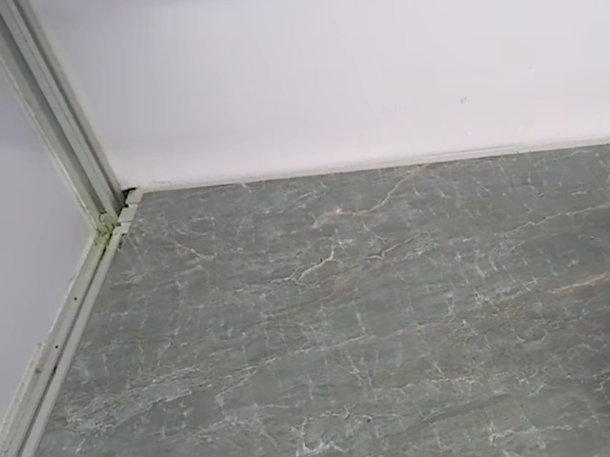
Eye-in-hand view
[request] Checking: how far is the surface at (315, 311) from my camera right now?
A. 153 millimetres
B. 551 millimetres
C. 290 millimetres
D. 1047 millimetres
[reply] B. 551 millimetres
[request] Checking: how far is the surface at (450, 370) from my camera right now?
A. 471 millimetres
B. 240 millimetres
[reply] A. 471 millimetres
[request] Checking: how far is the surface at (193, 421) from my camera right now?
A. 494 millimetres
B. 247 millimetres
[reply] A. 494 millimetres
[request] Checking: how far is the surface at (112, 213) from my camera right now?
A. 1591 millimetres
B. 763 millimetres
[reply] B. 763 millimetres
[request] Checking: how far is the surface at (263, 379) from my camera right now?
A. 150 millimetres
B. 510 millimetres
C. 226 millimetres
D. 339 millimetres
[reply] B. 510 millimetres
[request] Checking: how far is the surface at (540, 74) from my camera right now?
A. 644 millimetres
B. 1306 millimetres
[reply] A. 644 millimetres
